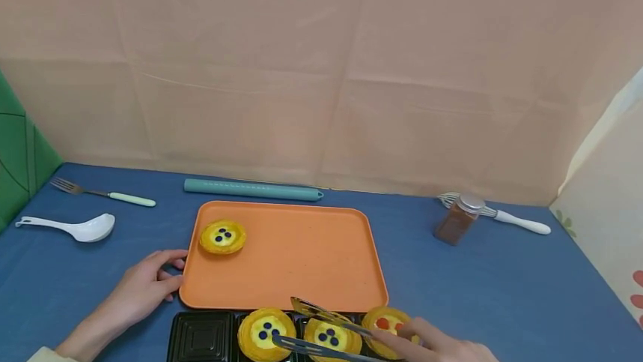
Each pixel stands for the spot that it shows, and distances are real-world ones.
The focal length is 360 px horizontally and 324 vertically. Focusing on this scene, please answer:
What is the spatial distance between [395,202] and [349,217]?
14.0 cm

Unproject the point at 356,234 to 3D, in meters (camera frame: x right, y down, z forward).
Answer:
(0.060, 0.104, 0.640)

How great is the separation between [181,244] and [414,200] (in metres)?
0.47

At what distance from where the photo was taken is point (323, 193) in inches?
27.94

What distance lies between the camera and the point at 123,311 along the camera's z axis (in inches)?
15.40

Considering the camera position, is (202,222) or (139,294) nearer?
(139,294)

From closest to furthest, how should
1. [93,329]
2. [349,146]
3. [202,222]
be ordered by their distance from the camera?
[93,329] → [202,222] → [349,146]

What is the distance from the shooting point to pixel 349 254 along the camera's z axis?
0.61m

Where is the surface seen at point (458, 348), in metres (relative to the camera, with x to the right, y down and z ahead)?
(0.127, 0.173, 0.352)

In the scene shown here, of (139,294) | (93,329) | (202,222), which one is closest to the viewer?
(93,329)

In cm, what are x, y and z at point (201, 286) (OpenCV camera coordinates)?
(-17.5, 16.9, 51.1)

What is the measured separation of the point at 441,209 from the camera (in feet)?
2.43

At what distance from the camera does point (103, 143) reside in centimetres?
62.0

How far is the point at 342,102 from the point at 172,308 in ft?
1.41

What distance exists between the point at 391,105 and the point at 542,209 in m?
0.47

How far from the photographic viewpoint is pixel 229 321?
0.48 m

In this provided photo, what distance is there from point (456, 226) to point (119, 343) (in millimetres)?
552

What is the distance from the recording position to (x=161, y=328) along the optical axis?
0.46 metres

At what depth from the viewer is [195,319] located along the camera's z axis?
475 mm

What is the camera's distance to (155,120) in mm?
589

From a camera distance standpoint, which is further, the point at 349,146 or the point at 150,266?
the point at 349,146

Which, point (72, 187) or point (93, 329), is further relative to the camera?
point (72, 187)

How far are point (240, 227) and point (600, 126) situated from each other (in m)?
0.70
